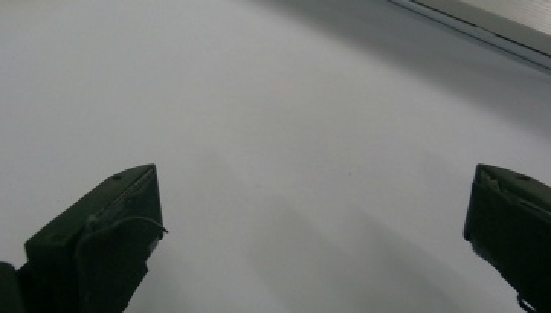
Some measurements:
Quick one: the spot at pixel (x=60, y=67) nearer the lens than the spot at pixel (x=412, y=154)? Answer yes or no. No.
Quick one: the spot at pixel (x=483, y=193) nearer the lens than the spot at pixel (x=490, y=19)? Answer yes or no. Yes.
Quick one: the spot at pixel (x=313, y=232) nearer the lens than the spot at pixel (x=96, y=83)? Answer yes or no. Yes.
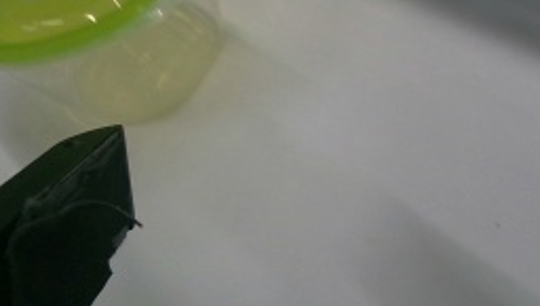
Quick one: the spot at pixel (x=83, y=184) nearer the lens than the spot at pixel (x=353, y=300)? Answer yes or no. Yes.
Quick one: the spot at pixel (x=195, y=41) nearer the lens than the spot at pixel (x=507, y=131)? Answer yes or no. No.
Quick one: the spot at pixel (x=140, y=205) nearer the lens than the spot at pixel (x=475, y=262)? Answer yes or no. No.
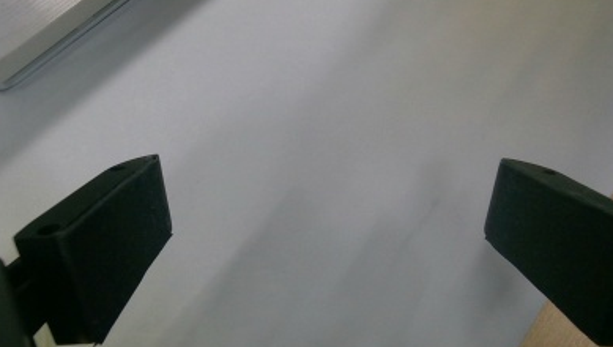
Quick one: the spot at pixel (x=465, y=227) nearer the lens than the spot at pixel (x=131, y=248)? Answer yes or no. No.
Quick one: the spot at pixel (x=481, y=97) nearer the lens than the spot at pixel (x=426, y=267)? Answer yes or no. No.
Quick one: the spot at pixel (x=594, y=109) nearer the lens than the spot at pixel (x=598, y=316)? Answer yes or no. No.
